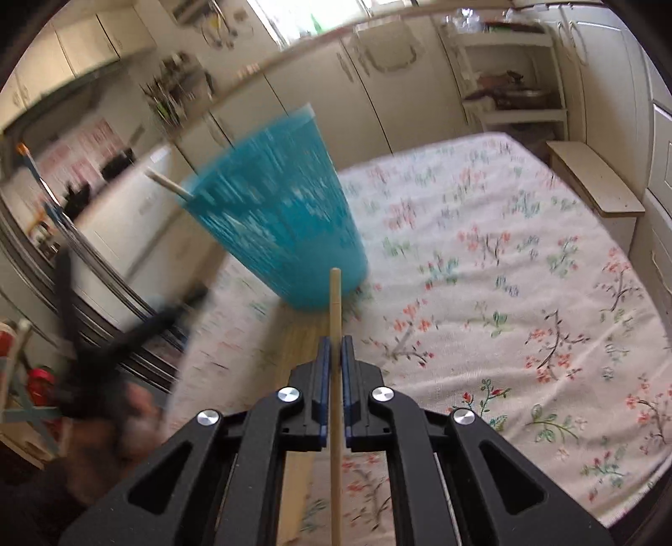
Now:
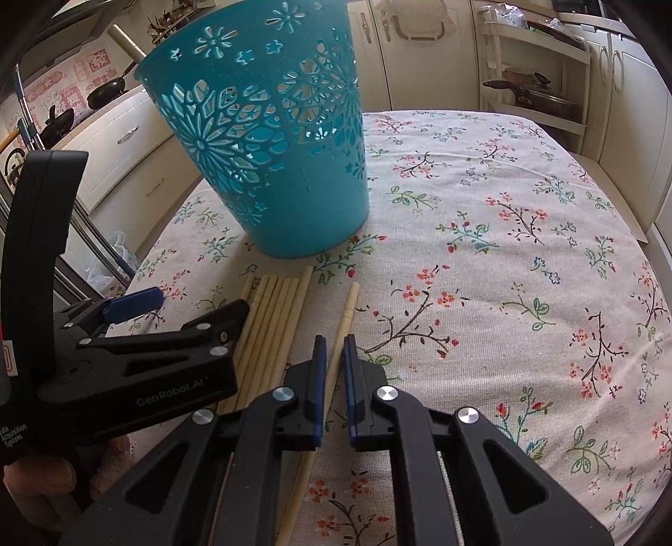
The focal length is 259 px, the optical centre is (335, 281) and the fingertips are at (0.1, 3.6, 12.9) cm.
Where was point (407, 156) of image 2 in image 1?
[394, 208]
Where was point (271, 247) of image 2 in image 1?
[299, 307]
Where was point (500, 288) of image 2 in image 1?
[465, 310]
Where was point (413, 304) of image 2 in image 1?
[401, 332]
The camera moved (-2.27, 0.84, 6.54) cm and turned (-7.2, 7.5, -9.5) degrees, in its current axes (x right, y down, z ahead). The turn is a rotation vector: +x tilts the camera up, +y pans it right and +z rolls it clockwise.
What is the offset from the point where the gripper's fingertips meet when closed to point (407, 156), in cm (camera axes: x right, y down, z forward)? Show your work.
In image 1: (394, 208)
Lens distortion: too large to triangulate
Depth ≈ 23.1 cm
Right of the camera ≈ 7.2 cm
Down from the camera ≈ -12.5 cm
Offset = (right, down, depth) - fingertips = (7.2, -12.5, 23.1) - (0.1, 3.6, 12.9) = (7.1, -16.1, 10.2) cm
Between the fingers? no
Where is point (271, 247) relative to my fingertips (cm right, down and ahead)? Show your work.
In image 1: (299, 307)
Lens distortion: too large to triangulate
Depth ≈ 17.2 cm
Right of the camera ≈ -4.4 cm
Down from the camera ≈ -2.4 cm
Offset = (right, down, depth) - fingertips = (-4.4, -2.4, 17.2) - (0.1, 3.6, 12.9) = (-4.5, -6.0, 4.3) cm
Between the fingers? no
